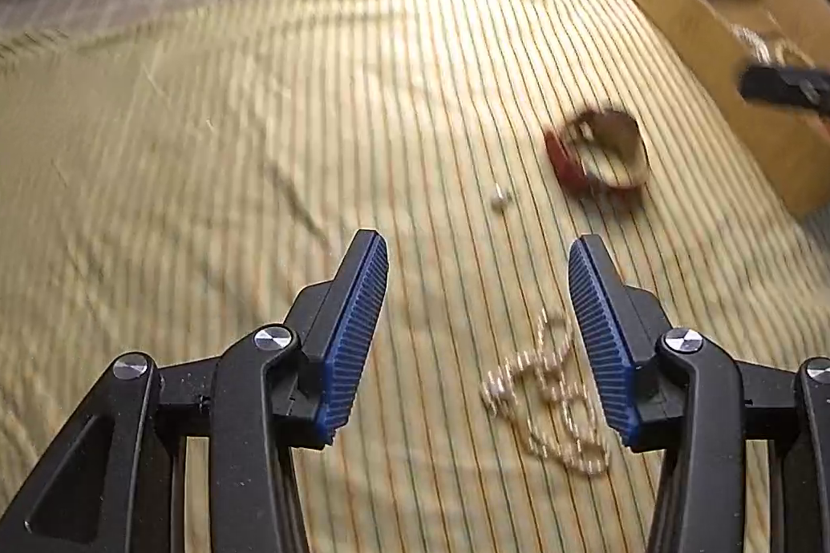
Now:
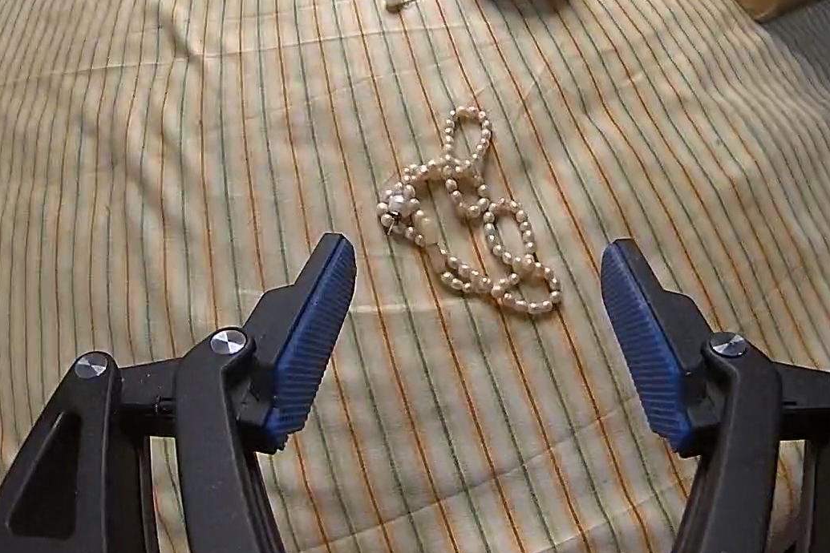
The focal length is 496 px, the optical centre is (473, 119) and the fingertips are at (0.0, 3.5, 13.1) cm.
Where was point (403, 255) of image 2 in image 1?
[498, 425]
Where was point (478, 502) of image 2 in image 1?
out of view
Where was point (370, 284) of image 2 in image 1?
[472, 446]
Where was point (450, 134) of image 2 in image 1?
[542, 334]
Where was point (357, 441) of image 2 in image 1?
out of view
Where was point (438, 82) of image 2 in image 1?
[533, 284]
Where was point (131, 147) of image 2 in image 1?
[261, 308]
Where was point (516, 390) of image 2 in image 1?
[570, 524]
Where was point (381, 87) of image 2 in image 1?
[486, 284]
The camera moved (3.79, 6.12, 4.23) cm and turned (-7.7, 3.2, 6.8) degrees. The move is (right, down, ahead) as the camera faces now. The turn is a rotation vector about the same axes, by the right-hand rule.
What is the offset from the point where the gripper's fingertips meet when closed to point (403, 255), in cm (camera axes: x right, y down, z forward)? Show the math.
In image 1: (498, 425)
Lens distortion: too large to triangulate
Depth ≈ 16.2 cm
Right of the camera ≈ -2.4 cm
Down from the camera ≈ 4.6 cm
Offset = (right, down, depth) - fingertips = (-2.4, 4.6, 16.2) - (0.0, 3.5, 13.1) = (-2.4, 1.1, 3.1) cm
Between the fingers? no
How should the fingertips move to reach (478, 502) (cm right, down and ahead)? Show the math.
In image 1: out of view, so can't triangulate
Depth ≈ 11.8 cm
Right of the camera ≈ 0.1 cm
Down from the camera ≈ 11.7 cm
Offset = (right, down, depth) - fingertips = (0.1, 11.7, 11.8) - (0.0, 3.5, 13.1) = (0.1, 8.2, -1.3) cm
Between the fingers? no
